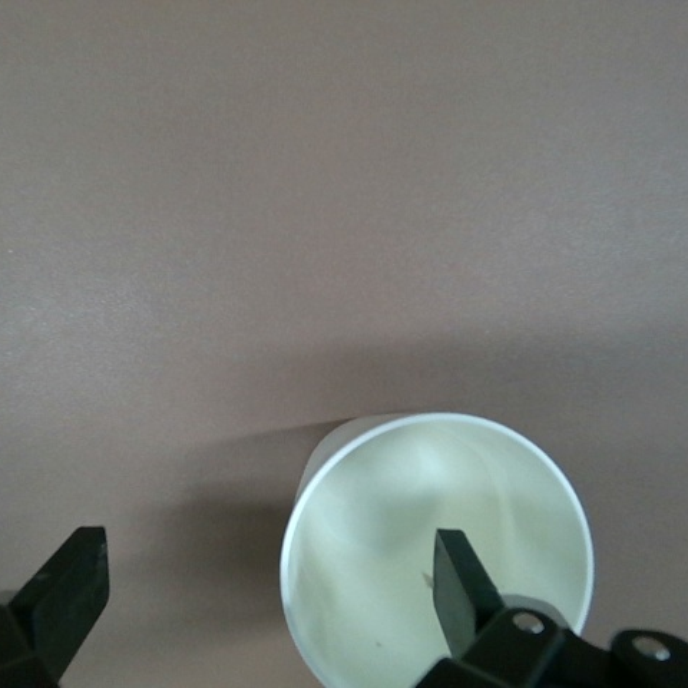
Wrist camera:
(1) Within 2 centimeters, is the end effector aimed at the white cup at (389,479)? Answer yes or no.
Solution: no
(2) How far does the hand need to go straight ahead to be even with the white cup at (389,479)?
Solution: approximately 5.3 centimeters
